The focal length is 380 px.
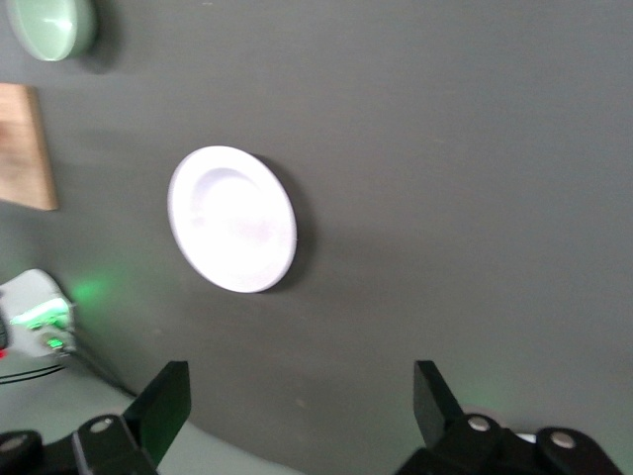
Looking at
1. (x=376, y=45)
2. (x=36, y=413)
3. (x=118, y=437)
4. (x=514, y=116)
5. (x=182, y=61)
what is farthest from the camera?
(x=36, y=413)

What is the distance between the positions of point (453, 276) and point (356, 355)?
194mm

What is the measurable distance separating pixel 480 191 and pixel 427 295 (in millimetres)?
147

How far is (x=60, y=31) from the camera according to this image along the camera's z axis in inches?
23.65

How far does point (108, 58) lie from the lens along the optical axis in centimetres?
60.1

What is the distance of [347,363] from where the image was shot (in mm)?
581

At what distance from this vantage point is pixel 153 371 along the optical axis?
80.6cm

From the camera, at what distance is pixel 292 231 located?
51.1cm

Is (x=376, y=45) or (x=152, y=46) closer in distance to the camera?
(x=376, y=45)

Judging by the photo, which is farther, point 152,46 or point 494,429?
point 152,46

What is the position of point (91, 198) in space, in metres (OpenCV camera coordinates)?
(-0.433, -0.077, 0.721)

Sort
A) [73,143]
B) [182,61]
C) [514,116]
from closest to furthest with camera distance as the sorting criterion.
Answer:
[514,116] → [182,61] → [73,143]

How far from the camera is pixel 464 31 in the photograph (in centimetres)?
39.1

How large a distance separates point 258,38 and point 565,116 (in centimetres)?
36.6

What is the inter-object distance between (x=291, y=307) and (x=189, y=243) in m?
0.189

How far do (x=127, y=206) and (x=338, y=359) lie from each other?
0.459 meters

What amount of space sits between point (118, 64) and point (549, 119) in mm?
609

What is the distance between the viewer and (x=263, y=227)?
549 millimetres

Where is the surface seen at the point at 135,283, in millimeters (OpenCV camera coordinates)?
(-357, 87, 741)

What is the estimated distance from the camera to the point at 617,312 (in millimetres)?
408

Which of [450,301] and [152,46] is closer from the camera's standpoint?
[450,301]

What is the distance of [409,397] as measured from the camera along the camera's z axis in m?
0.551

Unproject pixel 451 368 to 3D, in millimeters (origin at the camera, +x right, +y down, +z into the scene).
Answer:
(177, 174, 510)
